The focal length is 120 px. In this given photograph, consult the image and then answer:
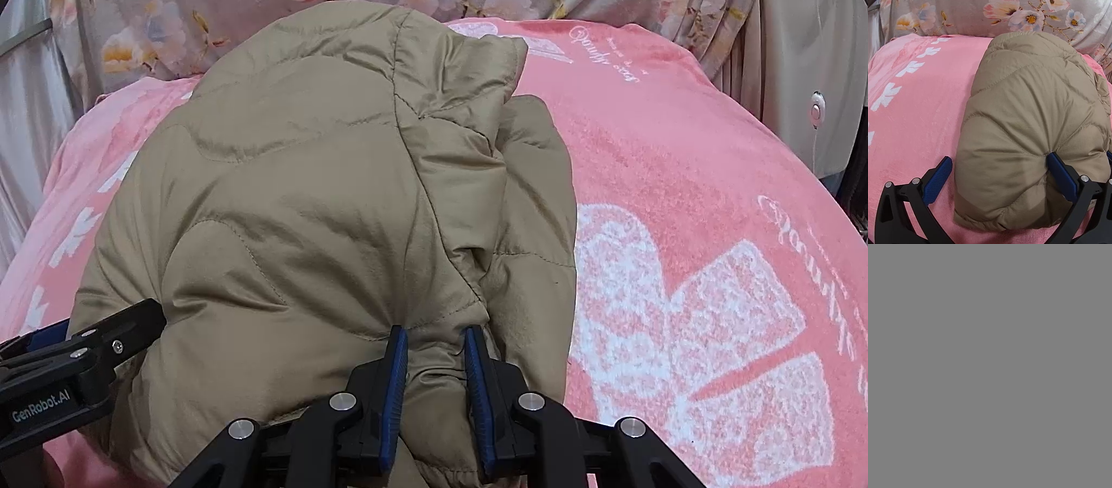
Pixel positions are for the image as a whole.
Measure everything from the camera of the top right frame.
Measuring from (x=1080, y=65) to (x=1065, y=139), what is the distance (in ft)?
0.49

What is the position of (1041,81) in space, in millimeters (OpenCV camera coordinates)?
(52, -42, 104)

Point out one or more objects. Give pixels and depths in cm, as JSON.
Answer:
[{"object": "tan quilted puffer jacket", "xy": [1036, 112], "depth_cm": 9.7}, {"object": "pink blanket", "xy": [914, 122], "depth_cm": 17.7}]

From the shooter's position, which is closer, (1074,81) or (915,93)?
(1074,81)

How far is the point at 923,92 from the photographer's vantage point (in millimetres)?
228

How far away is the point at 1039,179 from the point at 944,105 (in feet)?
0.63

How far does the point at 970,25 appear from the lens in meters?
0.46

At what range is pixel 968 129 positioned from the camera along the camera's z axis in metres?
0.11

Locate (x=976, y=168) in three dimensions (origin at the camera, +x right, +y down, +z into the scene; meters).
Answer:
(-0.011, 0.037, 0.088)

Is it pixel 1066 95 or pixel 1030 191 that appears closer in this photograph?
pixel 1030 191

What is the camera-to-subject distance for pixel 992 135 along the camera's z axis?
9.4 centimetres

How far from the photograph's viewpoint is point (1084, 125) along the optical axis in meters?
0.09

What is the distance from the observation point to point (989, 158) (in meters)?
0.09

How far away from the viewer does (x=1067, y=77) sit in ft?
0.36

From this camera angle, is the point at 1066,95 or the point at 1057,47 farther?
the point at 1057,47

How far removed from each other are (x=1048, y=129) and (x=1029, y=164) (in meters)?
0.04

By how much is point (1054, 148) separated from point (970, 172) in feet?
0.27

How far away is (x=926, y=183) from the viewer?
0.07 meters
